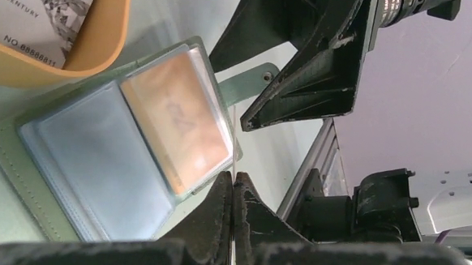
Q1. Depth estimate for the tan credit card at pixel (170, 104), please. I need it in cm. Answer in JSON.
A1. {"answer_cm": 23.3}

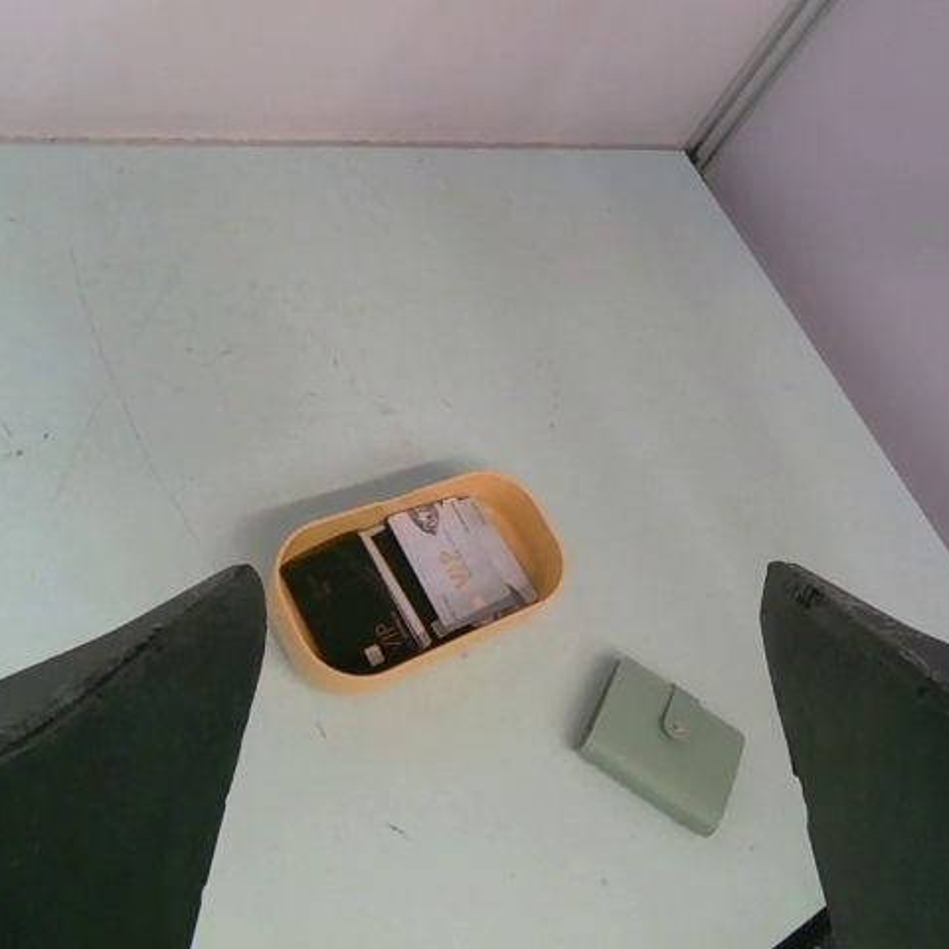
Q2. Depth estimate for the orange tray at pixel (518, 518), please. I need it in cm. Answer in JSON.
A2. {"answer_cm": 59.3}

